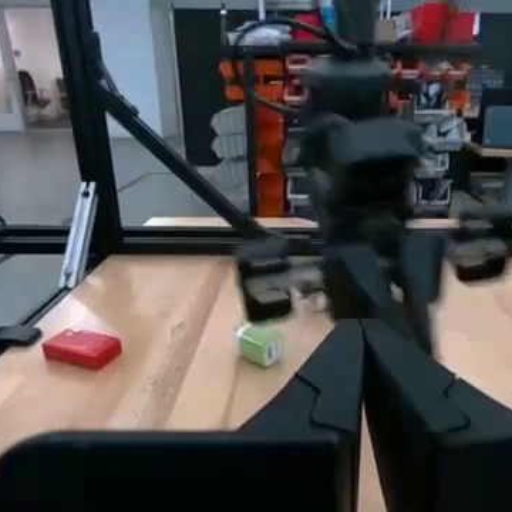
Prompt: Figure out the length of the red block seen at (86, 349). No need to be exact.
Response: around 7 centimetres

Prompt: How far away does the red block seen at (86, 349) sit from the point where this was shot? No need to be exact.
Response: Roughly 42 centimetres from the viewpoint.

